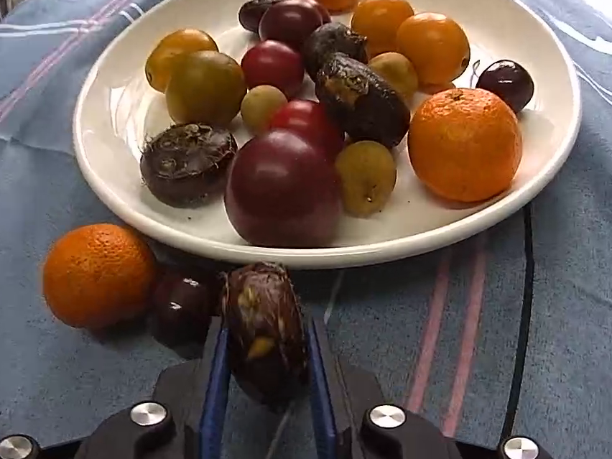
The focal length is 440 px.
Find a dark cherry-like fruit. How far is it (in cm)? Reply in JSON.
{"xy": [184, 302], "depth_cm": 14.0}
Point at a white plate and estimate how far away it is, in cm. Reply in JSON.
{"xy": [540, 53], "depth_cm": 18.9}
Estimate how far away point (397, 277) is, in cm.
16.0
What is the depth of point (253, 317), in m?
0.11
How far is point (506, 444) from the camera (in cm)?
6.8
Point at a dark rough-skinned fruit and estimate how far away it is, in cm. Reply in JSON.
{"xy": [266, 330], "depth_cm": 11.1}
